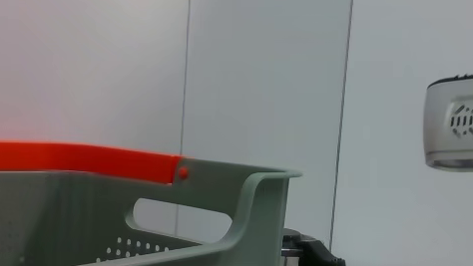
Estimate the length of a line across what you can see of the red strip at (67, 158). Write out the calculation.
Physical span ≈ 2.4 cm
Opposite edges: (67, 171), (68, 143)
Apparent span = sqrt((68 - 67)^2 + (171 - 143)^2) = 28 px
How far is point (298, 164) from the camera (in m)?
0.876
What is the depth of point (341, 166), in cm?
98.2
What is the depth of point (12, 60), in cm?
49.3
